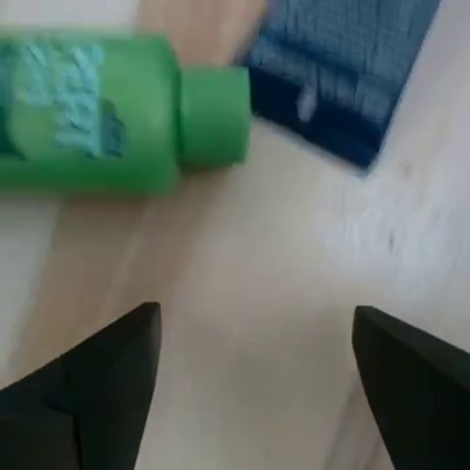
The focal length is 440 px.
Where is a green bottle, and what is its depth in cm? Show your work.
Location: (59, 111)
Endpoints: (28, 189), (29, 31)
Span in the image = √((29 − 28)² + (189 − 31)²) = 158 px
Real span ≈ 3.5 cm
Depth = focal length × real span ÷ span in the image = 440 × 3.5 ÷ 158 = 9.7 cm
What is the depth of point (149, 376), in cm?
9.4
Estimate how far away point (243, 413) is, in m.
0.122
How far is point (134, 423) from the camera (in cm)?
8.5
